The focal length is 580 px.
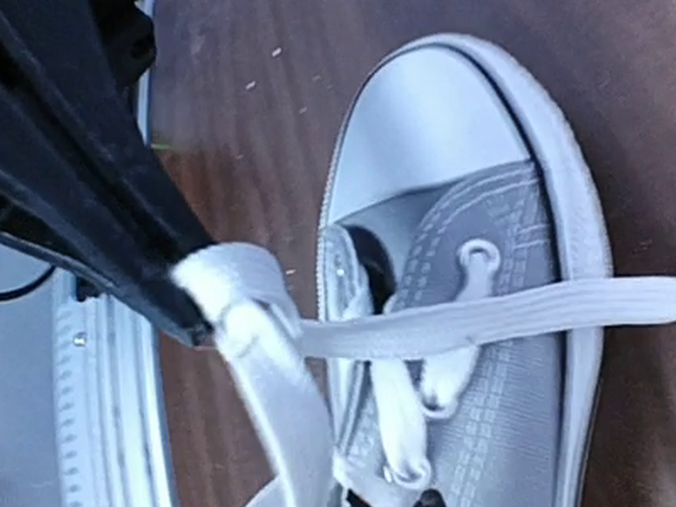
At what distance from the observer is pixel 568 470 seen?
12.0cm

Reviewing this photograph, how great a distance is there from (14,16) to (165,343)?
8.93 inches

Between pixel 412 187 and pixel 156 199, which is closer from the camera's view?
pixel 156 199

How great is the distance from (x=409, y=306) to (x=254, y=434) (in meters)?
0.132

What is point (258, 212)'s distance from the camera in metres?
0.261

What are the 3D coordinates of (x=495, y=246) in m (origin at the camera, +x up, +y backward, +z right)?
(0.001, -0.126, 0.035)

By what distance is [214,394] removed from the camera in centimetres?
25.3

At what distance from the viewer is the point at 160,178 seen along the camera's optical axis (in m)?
0.091

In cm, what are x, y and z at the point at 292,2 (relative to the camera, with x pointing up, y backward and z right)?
(13.4, -29.0, -2.7)

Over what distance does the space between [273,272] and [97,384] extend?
0.287 m

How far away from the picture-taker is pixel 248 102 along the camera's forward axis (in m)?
0.291

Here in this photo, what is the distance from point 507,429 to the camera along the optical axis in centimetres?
11.3

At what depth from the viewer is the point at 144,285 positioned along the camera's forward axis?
89 millimetres

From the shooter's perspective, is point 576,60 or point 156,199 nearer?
point 156,199

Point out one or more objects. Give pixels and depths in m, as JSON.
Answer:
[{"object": "sneaker", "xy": [507, 378], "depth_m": 0.116}]

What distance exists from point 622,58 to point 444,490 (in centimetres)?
13.7

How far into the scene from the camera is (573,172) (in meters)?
0.137

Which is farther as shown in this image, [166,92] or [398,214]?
[166,92]
